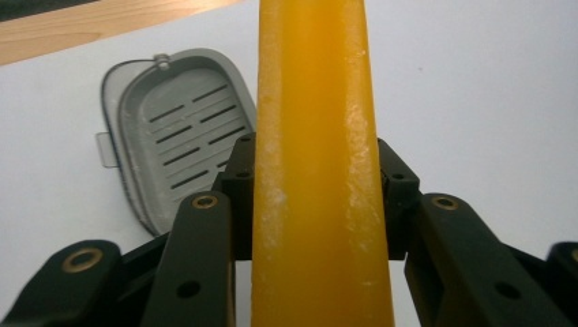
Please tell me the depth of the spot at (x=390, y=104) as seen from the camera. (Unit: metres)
0.255 m
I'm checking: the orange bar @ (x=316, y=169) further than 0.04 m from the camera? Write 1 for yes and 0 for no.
1
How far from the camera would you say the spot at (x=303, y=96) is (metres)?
0.080 m
